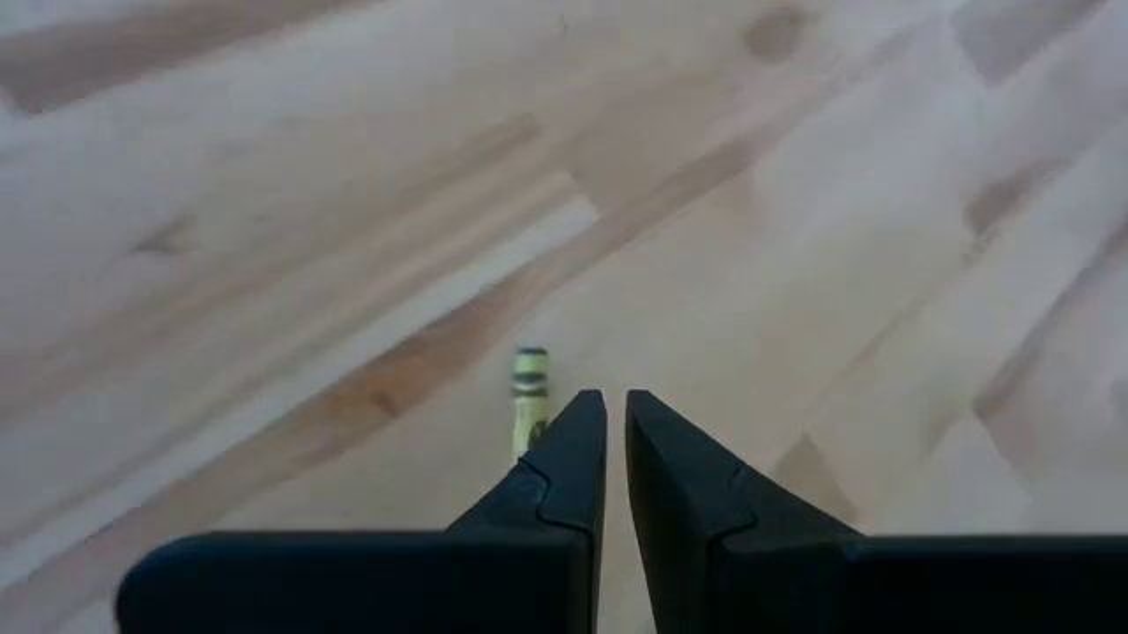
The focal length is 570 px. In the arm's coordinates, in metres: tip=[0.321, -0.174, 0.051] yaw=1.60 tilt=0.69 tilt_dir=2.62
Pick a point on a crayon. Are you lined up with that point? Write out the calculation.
Crayon: pixel (526, 391)
Going straight down, the gripper lands at: (529, 432)
Error right in the image ≈ -0.001 m
Error up in the image ≈ 0.011 m
Image right, in the arm's axes = (cos(yaw), sin(yaw)) = (cos(1.60), sin(1.60)) = (-0.029, 1.000)
Image up, in the arm's axes = (-sin(yaw), cos(yaw)) = (-1.000, -0.029)
Move = error right * image right + error up * image up = -0.001 * (-0.029, 1.000) + 0.011 * (-1.000, -0.029) = (-0.011, -0.001) m
Target = tip + move = (0.321, -0.174) + (-0.011, -0.001) = (0.310, -0.175) m
Length of the move = sqrt((-0.011)^2 + (-0.001)^2) = 0.011 m
Lined up (within 0.02 m)? 0.011 < 0.02, so yes
